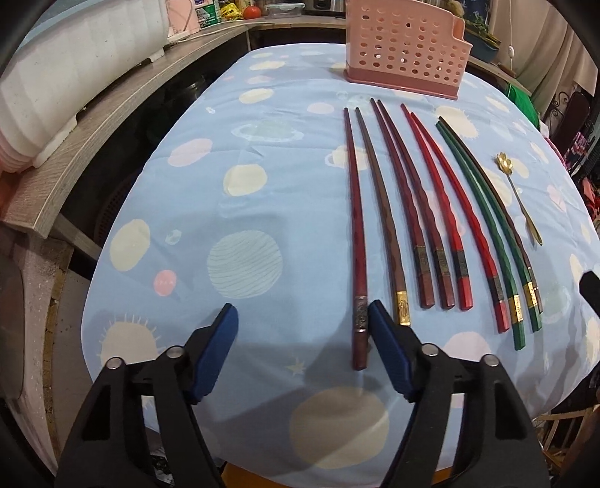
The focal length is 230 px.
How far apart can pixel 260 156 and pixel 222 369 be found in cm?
16.2

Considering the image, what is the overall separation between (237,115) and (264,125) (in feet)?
0.148

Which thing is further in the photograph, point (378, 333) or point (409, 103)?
point (409, 103)

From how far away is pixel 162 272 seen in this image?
0.450ft

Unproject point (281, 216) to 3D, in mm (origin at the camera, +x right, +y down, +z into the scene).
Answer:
(-13, -18, 153)

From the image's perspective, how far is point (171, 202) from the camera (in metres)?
0.166

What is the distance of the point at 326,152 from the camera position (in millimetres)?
182

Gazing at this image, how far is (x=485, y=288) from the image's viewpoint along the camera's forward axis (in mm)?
119

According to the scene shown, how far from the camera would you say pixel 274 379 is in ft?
0.345

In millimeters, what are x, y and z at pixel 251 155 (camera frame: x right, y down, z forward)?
(-42, -75, 185)

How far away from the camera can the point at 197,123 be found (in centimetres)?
22.3

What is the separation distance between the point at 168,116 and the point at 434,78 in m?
0.606

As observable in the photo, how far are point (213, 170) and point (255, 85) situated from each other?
0.178m

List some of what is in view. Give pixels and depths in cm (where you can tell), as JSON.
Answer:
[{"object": "wooden shelf", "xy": [93, 135]}, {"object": "blue spotted tablecloth", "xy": [244, 187], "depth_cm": 16.8}, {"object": "white tub", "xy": [75, 75]}]

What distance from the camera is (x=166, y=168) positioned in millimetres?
188

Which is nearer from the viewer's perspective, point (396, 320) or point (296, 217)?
point (396, 320)

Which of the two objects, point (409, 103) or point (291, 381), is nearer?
point (291, 381)

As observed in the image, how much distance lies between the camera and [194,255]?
14.2 cm
